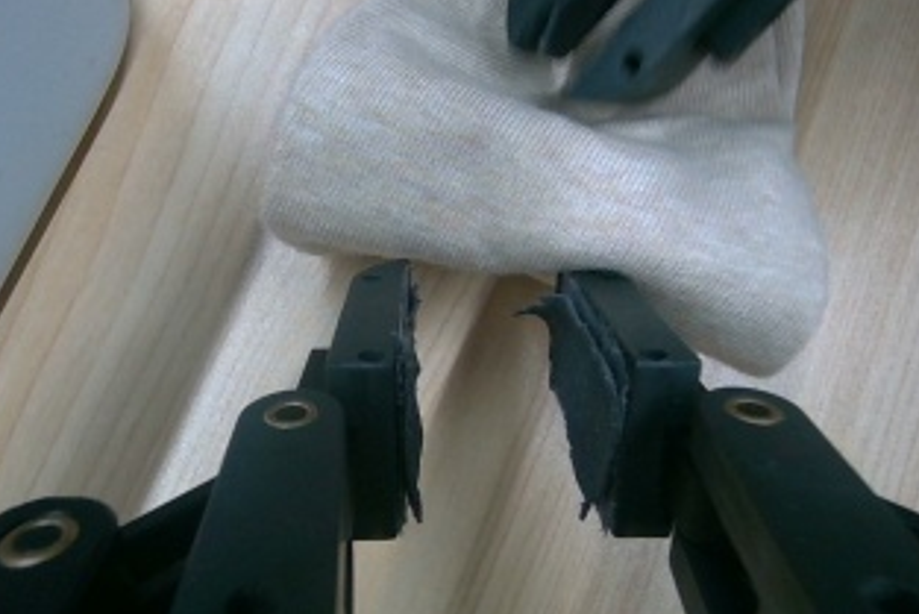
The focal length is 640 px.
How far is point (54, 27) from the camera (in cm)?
11.3
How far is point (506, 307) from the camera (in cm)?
12.9
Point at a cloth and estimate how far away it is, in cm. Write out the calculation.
Pixel: (441, 168)
Edge pixels: (310, 62), (809, 198)
Size in pixels = √((809 - 310)² + (198 - 62)²) = 517 px
Actual size ≈ 7.3 cm
Depth = focal length · actual size / size in pixels = 640 · 7.3 / 517 = 9.0 cm
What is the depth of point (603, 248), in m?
0.082
